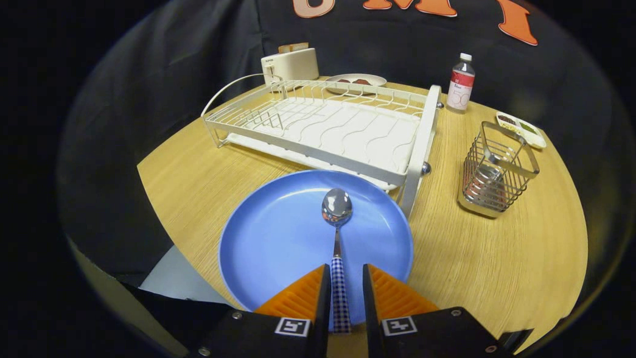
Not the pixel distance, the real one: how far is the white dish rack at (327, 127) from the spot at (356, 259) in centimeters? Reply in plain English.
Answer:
Straight-line distance, the white dish rack at (327, 127) to the spot at (356, 259): 27.6 centimeters.
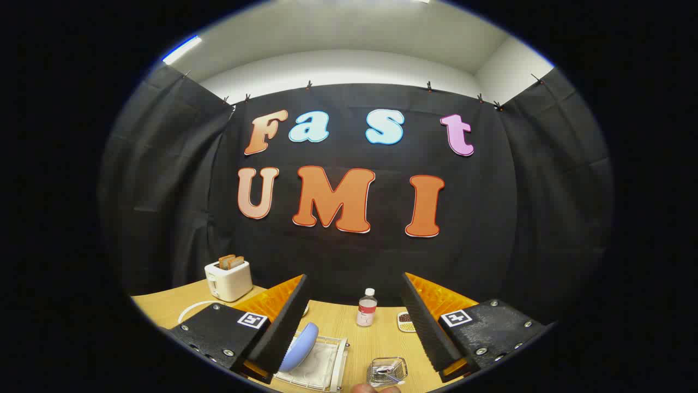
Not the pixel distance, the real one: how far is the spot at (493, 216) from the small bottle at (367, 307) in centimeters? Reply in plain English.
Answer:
Straight-line distance, the spot at (493, 216) to the small bottle at (367, 307): 71.8 centimeters.
